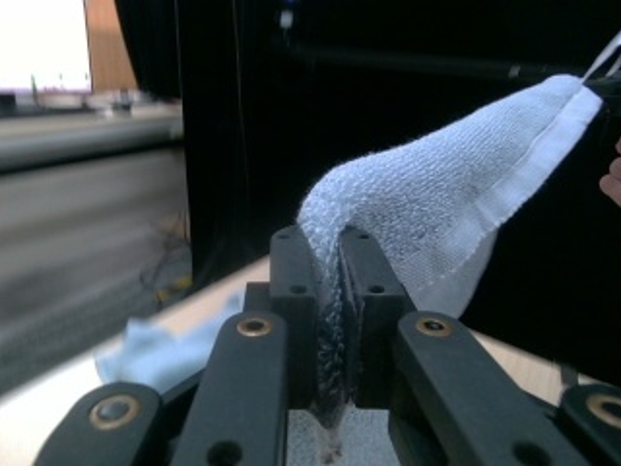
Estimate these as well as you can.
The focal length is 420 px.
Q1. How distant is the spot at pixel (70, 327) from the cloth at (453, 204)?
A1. 1.72 m or so.

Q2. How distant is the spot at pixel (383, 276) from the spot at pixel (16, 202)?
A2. 1.60 m or so.

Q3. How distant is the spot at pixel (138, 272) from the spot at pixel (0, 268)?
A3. 0.65 m or so.

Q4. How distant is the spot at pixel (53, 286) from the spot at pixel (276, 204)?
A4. 0.92 m or so.

